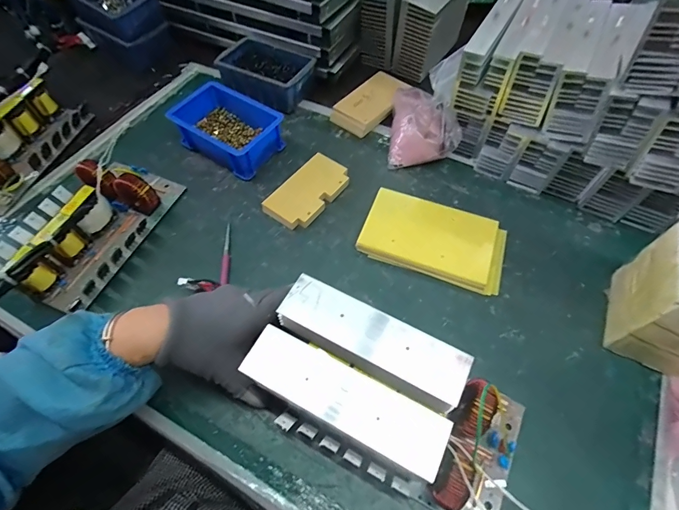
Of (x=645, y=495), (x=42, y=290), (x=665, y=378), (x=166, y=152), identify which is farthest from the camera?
(x=166, y=152)

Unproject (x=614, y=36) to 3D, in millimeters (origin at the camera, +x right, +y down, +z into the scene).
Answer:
(316, -250, 419)

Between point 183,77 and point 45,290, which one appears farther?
point 183,77

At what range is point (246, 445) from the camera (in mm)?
352

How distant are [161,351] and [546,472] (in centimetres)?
37.0

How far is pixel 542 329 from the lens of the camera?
41.4 centimetres

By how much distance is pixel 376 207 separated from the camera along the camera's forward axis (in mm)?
488

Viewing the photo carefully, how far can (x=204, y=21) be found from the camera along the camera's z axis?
2.355 ft

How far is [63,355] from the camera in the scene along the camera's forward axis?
28.3 cm

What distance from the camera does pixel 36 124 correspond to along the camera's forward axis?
1.890 feet

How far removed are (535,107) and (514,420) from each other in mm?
356

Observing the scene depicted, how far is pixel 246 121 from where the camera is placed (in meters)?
0.575

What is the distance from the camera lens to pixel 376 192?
503 mm

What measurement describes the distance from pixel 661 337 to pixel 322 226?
1.221 feet

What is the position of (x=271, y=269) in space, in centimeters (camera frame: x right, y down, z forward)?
(-8.6, 1.8, 45.9)

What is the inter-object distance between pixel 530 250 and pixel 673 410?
20.8 centimetres

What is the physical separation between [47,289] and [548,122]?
0.627 m

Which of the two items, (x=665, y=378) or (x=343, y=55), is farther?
(x=343, y=55)

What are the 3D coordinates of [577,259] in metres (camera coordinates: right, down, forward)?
(0.299, 0.005, 0.459)

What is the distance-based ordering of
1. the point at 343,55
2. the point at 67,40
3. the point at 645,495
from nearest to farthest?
the point at 645,495
the point at 343,55
the point at 67,40

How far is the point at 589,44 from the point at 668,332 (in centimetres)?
31.9

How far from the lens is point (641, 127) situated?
1.244ft

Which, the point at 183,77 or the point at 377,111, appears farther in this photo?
the point at 183,77
